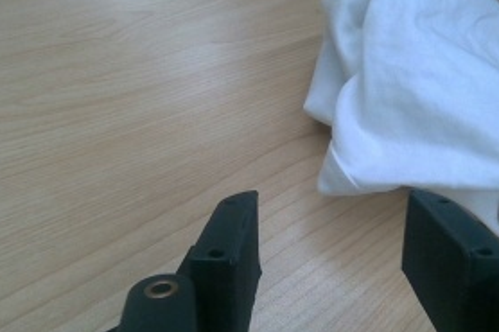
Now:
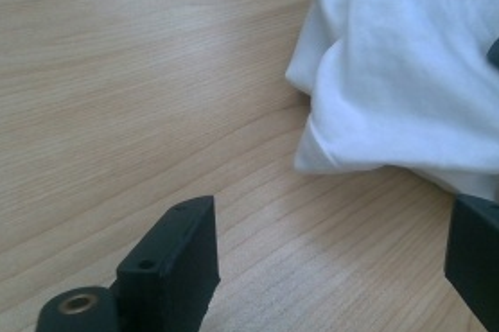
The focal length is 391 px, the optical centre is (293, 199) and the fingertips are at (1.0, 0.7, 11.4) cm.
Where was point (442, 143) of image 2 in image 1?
[452, 166]
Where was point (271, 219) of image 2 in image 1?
[295, 239]
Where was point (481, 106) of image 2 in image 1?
[487, 133]
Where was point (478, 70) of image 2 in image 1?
[483, 101]
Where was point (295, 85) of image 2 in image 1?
[312, 115]
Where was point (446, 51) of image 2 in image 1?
[453, 85]
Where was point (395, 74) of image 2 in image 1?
[408, 105]
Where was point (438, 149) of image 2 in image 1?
[449, 171]
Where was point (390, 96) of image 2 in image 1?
[404, 124]
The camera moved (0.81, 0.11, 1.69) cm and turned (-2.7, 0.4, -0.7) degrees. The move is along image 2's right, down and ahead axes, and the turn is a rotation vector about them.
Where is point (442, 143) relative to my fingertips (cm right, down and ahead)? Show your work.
Match in image 1: (452, 166)
Lens distortion: small
Without the rotation = (452, 166) rotated by (2.7, -0.4, 0.7) degrees = (450, 149)
Disparity in x = 450 - 442 = 8 px, too small to triangulate
Estimated depth ~ 13.4 cm
Right of the camera = (x - centre x) * depth / focal length = (442 - 293) * 13.4 / 391 = 5.1 cm
Down from the camera = (y - centre y) * depth / focal length = (143 - 199) * 13.4 / 391 = -1.9 cm
From the fingertips = (right, down, depth) - fingertips = (5.1, -1.9, 13.4) - (1.0, 0.7, 11.4) = (4.1, -2.6, 2.0) cm
Between the fingers? no
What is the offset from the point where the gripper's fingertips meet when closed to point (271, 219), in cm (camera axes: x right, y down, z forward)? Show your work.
Match in image 1: (295, 239)
Lens distortion: small
Without the rotation = (295, 239) rotated by (2.7, -0.4, 0.7) degrees = (292, 220)
Disparity in x = 292 - 271 = 21 px
Pixels from centre = 292 - 293 = -1 px
Depth = (focal length * move right - pixels from centre * move ahead) / disparity = (391 * 0.81 - (-1) * 1.69) / 21 = (316.71 - (-1.69)) / 21 = 318.4 / 21 = 15.2 cm
Right of the camera = (x - centre x) * depth / focal length = (271 - 293) * 15.2 / 391 = -0.9 cm
Down from the camera = (y - centre y) * depth / focal length = (219 - 199) * 15.2 / 391 = 0.8 cm
From the fingertips = (right, down, depth) - fingertips = (-0.9, 0.8, 15.2) - (1.0, 0.7, 11.4) = (-1.9, 0.1, 3.8) cm
Between the fingers? no
